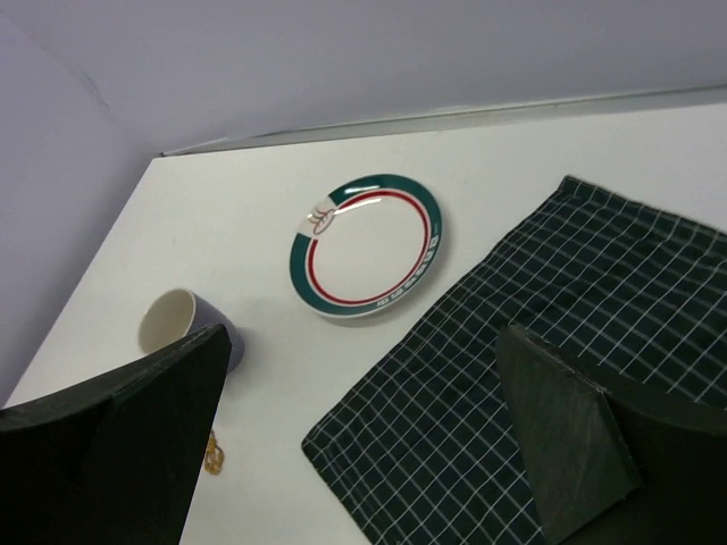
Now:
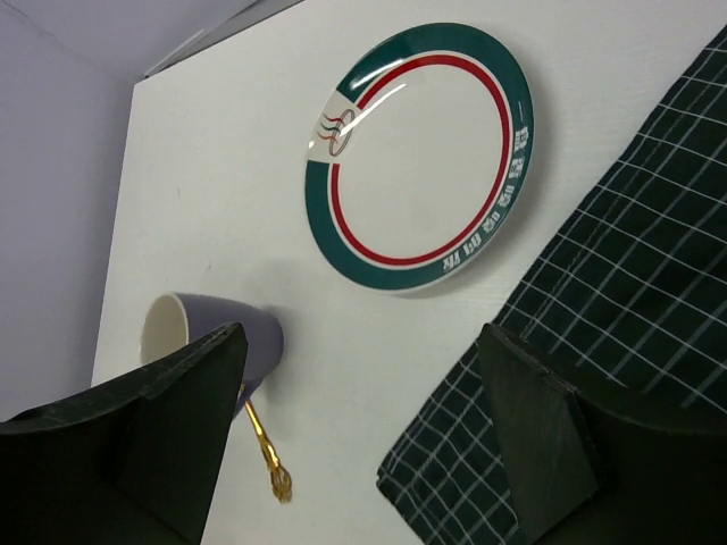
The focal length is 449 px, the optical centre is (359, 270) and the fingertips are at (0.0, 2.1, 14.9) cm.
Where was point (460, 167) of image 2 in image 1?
[397, 253]
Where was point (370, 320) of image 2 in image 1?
[318, 340]
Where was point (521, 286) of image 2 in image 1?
[421, 321]
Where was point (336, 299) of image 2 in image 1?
[296, 325]
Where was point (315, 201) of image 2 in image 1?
[296, 259]
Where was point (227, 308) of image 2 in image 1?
[218, 313]
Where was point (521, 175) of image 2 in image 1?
[431, 259]
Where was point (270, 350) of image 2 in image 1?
[236, 356]
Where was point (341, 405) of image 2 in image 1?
[282, 397]
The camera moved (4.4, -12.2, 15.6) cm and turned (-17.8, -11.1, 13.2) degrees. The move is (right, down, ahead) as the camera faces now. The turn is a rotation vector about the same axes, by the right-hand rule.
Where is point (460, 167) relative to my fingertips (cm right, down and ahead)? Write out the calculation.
In image 1: (397, 253)
Lens distortion: small
With the camera's turn undone = (397, 253) rotated by (17.8, 11.1, -13.2) degrees = (470, 84)
Shift in y = 84 - 167 = -83 px
Pixels from centre = 84 - 270 = -186 px
Depth = (focal length · move down - pixels from centre · move ahead) / shift = (449 · (-12.2) - (-186) · 15.6) / (-83) = (-5477.8 - (-2901.6)) / (-83) = -2576.2 / (-83) = 31.0 cm
Right of the camera = (x - centre x) · depth / focal length = (460 - 359) · 31.0 / 449 = 7.0 cm
Down from the camera = (y - centre y) · depth / focal length = (167 - 270) · 31.0 / 449 = -7.1 cm
Offset = (right, down, depth) - fingertips = (7.0, -7.1, 31.0) - (0.0, 2.1, 14.9) = (7.0, -9.2, 16.1) cm
Between the fingers? no
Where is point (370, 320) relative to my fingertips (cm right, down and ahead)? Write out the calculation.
In image 1: (318, 340)
Lens distortion: small
With the camera's turn undone = (318, 340) rotated by (17.8, 11.1, -13.2) degrees = (406, 198)
Shift in y = 198 - 320 = -122 px
Pixels from centre = 198 - 270 = -72 px
Depth = (focal length · move down - pixels from centre · move ahead) / shift = (449 · (-12.2) - (-72) · 15.6) / (-122) = (-5477.8 - (-1123.2)) / (-122) = -4354.6 / (-122) = 35.7 cm
Right of the camera = (x - centre x) · depth / focal length = (370 - 359) · 35.7 / 449 = 0.9 cm
Down from the camera = (y - centre y) · depth / focal length = (320 - 270) · 35.7 / 449 = 4.0 cm
Offset = (right, down, depth) - fingertips = (0.9, 4.0, 35.7) - (0.0, 2.1, 14.9) = (0.9, 1.9, 20.8) cm
Between the fingers? no
